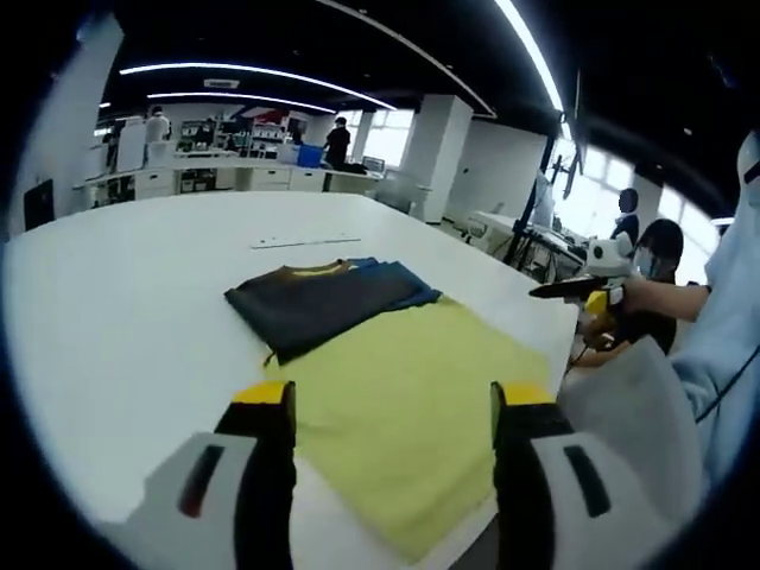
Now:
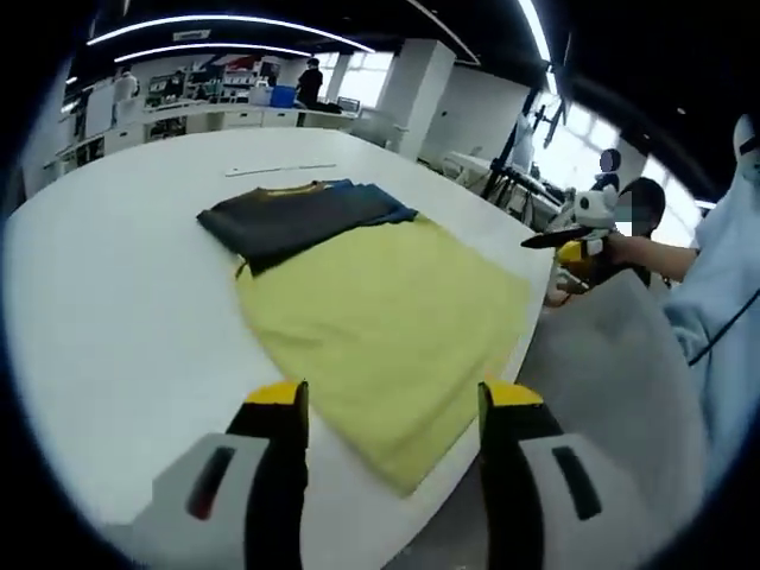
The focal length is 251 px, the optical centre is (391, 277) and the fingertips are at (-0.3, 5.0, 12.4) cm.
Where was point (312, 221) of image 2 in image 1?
[338, 308]
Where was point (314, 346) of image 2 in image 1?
[335, 436]
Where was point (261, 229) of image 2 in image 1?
[288, 317]
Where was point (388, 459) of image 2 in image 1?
[399, 535]
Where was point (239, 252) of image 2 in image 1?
[266, 341]
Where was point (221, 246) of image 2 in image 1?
[249, 330]
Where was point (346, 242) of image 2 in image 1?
[370, 329]
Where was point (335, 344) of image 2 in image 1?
[355, 436]
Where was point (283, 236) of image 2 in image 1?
[309, 326]
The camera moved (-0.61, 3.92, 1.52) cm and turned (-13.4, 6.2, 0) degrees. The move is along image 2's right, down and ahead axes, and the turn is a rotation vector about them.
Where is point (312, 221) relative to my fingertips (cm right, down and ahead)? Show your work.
In image 1: (338, 308)
Lens distortion: too large to triangulate
Estimated depth ≈ 32.8 cm
Right of the camera ≈ -10.8 cm
Down from the camera ≈ -7.8 cm
From the fingertips = (right, down, depth) - fingertips = (-10.8, -7.8, 32.8) - (-0.3, 5.0, 12.4) = (-10.5, -12.8, 20.4) cm
Between the fingers? no
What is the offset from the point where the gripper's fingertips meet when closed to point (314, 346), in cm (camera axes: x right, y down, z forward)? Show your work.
In image 1: (335, 436)
Lens distortion: too large to triangulate
Estimated depth ≈ 19.1 cm
Right of the camera ≈ -6.3 cm
Down from the camera ≈ 5.5 cm
From the fingertips = (right, down, depth) - fingertips = (-6.3, 5.5, 19.1) - (-0.3, 5.0, 12.4) = (-6.0, 0.5, 6.7) cm
Between the fingers? no
